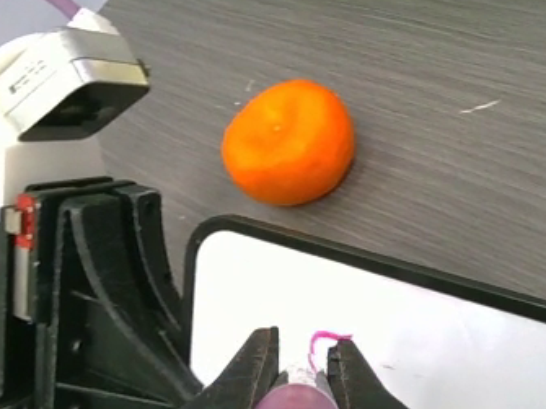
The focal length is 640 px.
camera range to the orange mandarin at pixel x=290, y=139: 388 millimetres
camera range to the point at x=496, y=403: 186 millimetres
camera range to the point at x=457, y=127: 403 millimetres
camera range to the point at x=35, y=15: 667 millimetres
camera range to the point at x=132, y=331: 247 millimetres
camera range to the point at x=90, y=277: 246 millimetres
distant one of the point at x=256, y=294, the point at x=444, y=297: The point at x=256, y=294
